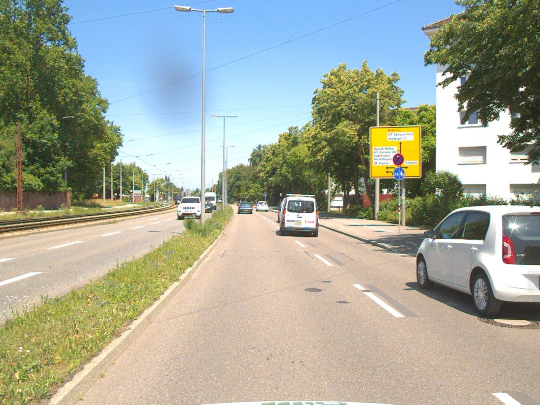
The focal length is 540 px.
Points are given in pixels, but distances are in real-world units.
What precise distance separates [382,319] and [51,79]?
2561 inches

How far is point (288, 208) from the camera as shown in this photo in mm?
24298

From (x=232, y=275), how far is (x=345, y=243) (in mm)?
10309

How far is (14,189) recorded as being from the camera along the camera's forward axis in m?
52.5

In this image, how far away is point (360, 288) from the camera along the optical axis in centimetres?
963

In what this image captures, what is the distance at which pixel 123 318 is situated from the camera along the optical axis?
20.1ft

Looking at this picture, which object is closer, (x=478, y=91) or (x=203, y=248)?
(x=203, y=248)

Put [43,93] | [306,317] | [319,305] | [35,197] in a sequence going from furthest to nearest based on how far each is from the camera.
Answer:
[43,93], [35,197], [319,305], [306,317]

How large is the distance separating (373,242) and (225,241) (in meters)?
6.09

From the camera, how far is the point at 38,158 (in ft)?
194

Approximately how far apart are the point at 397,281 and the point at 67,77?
6529 centimetres

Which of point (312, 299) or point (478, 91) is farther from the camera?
point (478, 91)

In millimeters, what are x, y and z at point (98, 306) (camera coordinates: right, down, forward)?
(-2085, 1205, 6661)

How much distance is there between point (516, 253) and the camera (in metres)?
6.64

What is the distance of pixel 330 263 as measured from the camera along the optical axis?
1340 centimetres

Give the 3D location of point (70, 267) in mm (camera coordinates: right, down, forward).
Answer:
(-4336, 1342, 11894)

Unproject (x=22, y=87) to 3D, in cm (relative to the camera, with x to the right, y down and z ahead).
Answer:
(-2913, -1282, 6422)

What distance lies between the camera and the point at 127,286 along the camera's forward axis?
828cm

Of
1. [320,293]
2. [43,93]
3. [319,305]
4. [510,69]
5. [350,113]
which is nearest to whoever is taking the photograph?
[319,305]

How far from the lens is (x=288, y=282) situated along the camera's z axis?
10.3m

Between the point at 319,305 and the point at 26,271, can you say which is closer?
the point at 319,305

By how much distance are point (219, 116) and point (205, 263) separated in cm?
3760

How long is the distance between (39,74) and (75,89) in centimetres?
819
